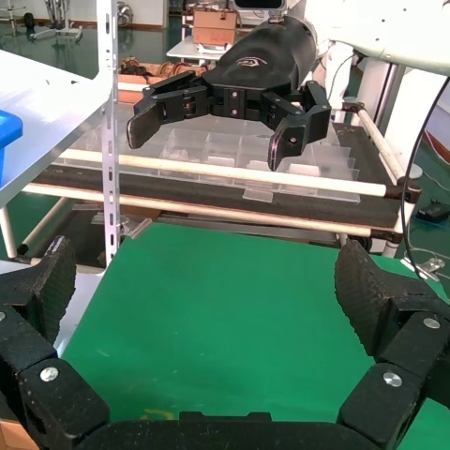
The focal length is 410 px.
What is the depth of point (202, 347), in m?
0.603
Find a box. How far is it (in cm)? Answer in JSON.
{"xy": [213, 22], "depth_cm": 415.8}
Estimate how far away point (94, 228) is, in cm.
177.3
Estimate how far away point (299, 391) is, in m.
0.544
